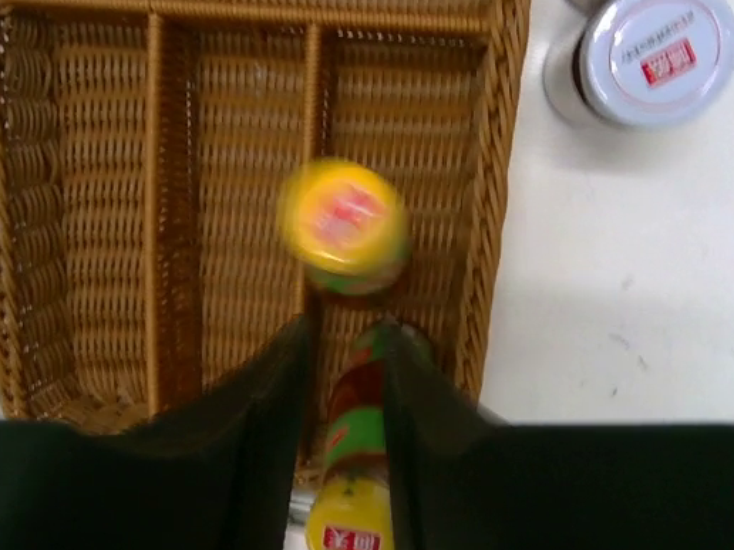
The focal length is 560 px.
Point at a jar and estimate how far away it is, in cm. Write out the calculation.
Position in the image: (653, 58)
Edge pixels: (603, 8), (690, 118)
Apparent size = √((690 - 603)² + (118 - 8)²) = 140 px
True size ≈ 6.0 cm
Distance from the camera = focal length · true size / apparent size = 560 · 6.0 / 140 = 24.0 cm
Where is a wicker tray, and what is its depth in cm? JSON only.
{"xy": [160, 66], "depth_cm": 29.3}
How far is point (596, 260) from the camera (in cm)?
34.9
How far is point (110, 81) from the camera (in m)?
0.347
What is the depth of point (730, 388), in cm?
35.9
